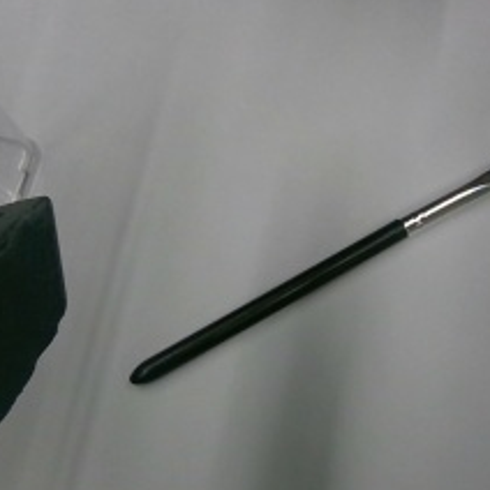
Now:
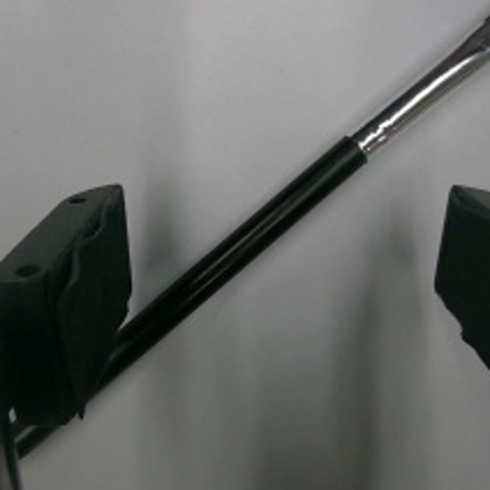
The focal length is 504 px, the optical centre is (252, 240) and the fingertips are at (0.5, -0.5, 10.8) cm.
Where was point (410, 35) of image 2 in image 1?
[443, 167]
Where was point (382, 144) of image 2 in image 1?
[420, 227]
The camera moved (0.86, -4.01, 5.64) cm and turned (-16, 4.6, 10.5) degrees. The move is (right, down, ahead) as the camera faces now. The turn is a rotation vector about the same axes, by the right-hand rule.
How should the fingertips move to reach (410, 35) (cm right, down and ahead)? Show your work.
Match in image 1: (443, 167)
Lens distortion: small
Without the rotation = (443, 167) rotated by (16, -4.6, -10.5) degrees = (383, -16)
Shift in y = -16 - 35 = -51 px
Pixels from centre = -16 - 240 = -256 px
Depth = (focal length * move down - pixels from centre * move ahead) / shift = (504 * (-4.01) - (-256) * 5.64) / (-51) = (-2021.04 - (-1443.84)) / (-51) = -577.2 / (-51) = 11.3 cm
Right of the camera = (x - centre x) * depth / focal length = (410 - 252) * 11.3 / 504 = 3.5 cm
Down from the camera = (y - centre y) * depth / focal length = (35 - 240) * 11.3 / 504 = -4.6 cm
Offset = (right, down, depth) - fingertips = (3.5, -4.6, 11.3) - (0.5, -0.5, 10.8) = (3.0, -4.1, 0.5) cm
Between the fingers? no
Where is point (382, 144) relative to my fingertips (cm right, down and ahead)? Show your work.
Match in image 1: (420, 227)
Lens distortion: small
Without the rotation = (420, 227) rotated by (16, -4.6, -10.5) degrees = (366, 56)
Shift in y = 56 - 144 = -88 px
Pixels from centre = 56 - 240 = -184 px
Depth = (focal length * move down - pixels from centre * move ahead) / shift = (504 * (-4.01) - (-184) * 5.64) / (-88) = (-2021.04 - (-1037.76)) / (-88) = -983.28 / (-88) = 11.2 cm
Right of the camera = (x - centre x) * depth / focal length = (382 - 252) * 11.2 / 504 = 2.9 cm
Down from the camera = (y - centre y) * depth / focal length = (144 - 240) * 11.2 / 504 = -2.1 cm
Offset = (right, down, depth) - fingertips = (2.9, -2.1, 11.2) - (0.5, -0.5, 10.8) = (2.4, -1.6, 0.4) cm
Between the fingers? maybe
